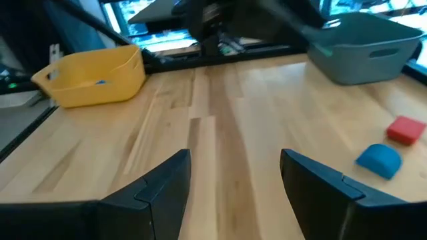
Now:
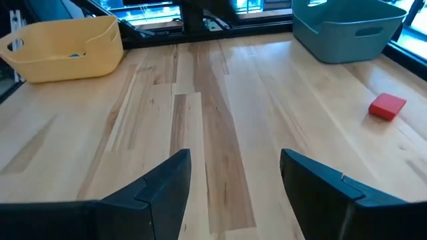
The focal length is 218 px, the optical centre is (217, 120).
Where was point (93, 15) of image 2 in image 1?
[119, 45]
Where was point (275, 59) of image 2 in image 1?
[288, 81]
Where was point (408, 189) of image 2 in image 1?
out of view
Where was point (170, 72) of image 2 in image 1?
[186, 96]
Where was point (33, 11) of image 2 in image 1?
[69, 44]
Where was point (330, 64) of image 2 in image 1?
[345, 85]
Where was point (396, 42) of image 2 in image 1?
[416, 61]
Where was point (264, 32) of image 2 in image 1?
[278, 54]
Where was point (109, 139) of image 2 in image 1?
[127, 162]
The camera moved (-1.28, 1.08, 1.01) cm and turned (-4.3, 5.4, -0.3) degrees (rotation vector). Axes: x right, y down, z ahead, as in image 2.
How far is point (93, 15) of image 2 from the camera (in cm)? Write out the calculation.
Same point in image 1: (119, 45)
Lens distortion: small
Without the rotation = (119, 45) rotated by (4.3, -5.4, 0.3) degrees = (90, 21)
Disparity in y = 21 - 15 = 6 px, too small to triangulate
Depth ~ 48.3 cm
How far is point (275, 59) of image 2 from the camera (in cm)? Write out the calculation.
Same point in image 1: (288, 81)
Lens distortion: small
Without the rotation = (288, 81) rotated by (4.3, -5.4, 0.3) degrees = (267, 65)
Disparity in x = 267 - 275 = -8 px, too small to triangulate
Depth ~ 43.8 cm
